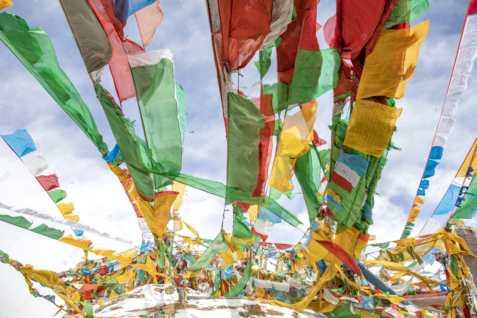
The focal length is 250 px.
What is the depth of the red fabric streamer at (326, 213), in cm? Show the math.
Endpoints: (319, 210), (333, 215)
Actual size ≈ 26.3 cm
Size in pixels = sqrt((333 - 319)^2 + (215 - 210)^2) = 15 px
Distance = focal length * actual size / size in pixels = 250 * 26.3 / 15 = 438.3 cm
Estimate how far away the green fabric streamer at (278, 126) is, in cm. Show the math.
Endpoints: (279, 118), (277, 137)
Actual size ≈ 28.4 cm
Size in pixels = sqrt((279 - 277)^2 + (137 - 118)^2) = 19 px
Distance = focal length * actual size / size in pixels = 250 * 28.4 / 19 = 373.7 cm
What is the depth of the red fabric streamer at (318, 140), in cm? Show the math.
Endpoints: (313, 130), (326, 143)
Actual size ≈ 31.8 cm
Size in pixels = sqrt((326 - 313)^2 + (143 - 130)^2) = 18 px
Distance = focal length * actual size / size in pixels = 250 * 31.8 / 18 = 441.7 cm
